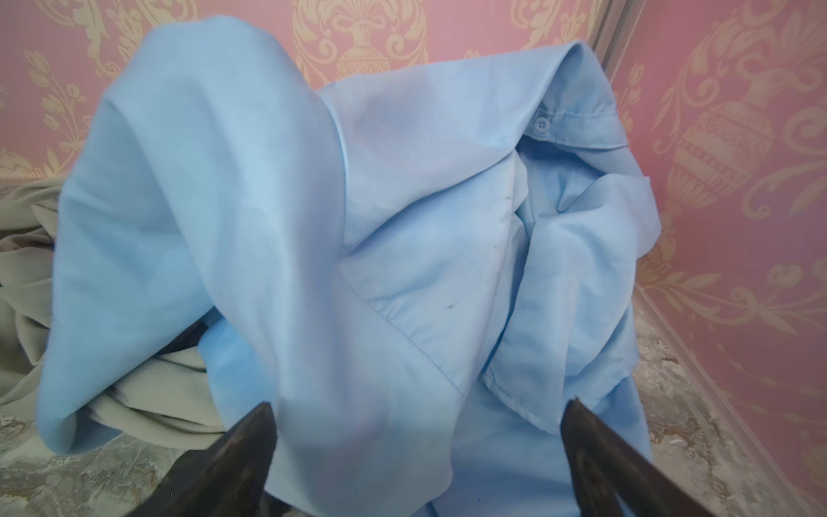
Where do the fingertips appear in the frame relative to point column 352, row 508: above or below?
above
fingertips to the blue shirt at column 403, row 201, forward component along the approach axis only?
7.0 centimeters
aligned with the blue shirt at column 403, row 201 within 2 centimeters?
no
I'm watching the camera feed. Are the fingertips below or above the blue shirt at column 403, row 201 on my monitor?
below
